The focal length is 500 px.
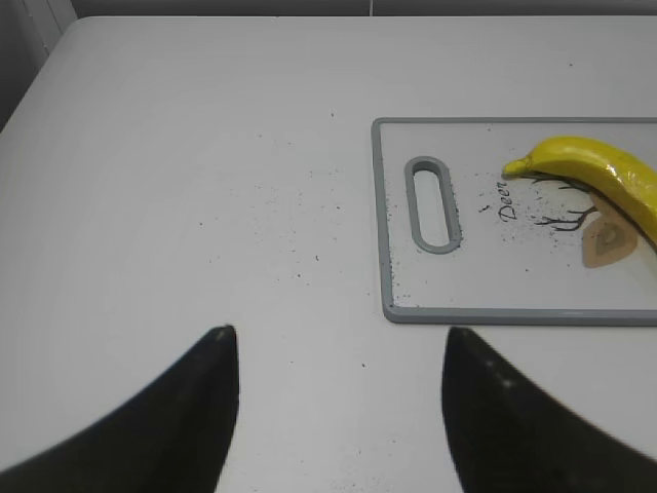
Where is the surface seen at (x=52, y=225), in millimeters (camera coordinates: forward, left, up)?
(434, 238, 5)

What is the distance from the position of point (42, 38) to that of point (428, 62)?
18.78 inches

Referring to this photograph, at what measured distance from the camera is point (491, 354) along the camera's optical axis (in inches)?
4.24

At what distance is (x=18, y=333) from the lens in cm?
37.0

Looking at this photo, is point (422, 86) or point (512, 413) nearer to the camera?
point (512, 413)

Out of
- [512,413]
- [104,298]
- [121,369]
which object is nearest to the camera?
[512,413]

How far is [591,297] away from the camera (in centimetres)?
38.1

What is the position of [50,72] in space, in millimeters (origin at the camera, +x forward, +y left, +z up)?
(571, 316, 179)

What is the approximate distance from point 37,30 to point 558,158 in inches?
24.38

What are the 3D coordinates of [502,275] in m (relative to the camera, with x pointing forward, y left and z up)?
(0.393, -0.132, -0.034)

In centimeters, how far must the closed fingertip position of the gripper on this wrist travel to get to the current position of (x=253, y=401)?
24.0

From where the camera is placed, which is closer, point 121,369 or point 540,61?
point 121,369

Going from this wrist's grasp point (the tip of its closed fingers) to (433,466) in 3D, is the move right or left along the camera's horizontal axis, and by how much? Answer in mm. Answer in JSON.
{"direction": "right", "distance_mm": 61}

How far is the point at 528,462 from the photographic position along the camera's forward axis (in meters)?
0.089

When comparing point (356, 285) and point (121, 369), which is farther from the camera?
point (356, 285)

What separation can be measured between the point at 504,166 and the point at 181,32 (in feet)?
1.380

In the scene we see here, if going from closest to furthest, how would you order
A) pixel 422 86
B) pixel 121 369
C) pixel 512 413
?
pixel 512 413 → pixel 121 369 → pixel 422 86

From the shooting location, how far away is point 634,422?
32.9cm

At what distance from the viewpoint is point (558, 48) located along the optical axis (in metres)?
0.592

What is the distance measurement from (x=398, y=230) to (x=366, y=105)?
173 mm

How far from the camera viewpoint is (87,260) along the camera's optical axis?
411mm

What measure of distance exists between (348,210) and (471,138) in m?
0.149

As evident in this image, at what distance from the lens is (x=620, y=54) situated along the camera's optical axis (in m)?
0.584

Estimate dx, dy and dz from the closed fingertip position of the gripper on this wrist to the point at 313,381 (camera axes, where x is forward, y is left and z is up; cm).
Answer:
(22.7, 1.5, -7.1)

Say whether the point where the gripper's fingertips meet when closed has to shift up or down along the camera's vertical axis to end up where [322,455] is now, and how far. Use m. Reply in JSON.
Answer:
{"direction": "down", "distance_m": 0.108}

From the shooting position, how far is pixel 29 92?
54.9 centimetres
